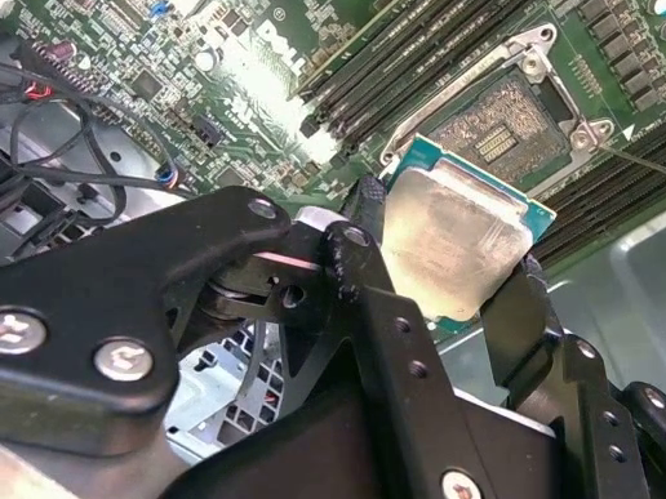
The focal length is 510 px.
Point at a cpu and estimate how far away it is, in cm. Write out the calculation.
Location: (452, 245)
Endpoints: (386, 201), (509, 275)
Size in the image = √((509 − 386)² + (275 − 201)²) = 144 px
Real size ≈ 4.1 cm
Depth = focal length × real size / size in the image = 510 × 4.1 / 144 = 14.5 cm
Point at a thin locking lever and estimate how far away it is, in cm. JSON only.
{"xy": [658, 168], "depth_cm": 26.4}
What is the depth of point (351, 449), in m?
0.069
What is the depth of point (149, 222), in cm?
8.4
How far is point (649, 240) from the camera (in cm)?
28.1
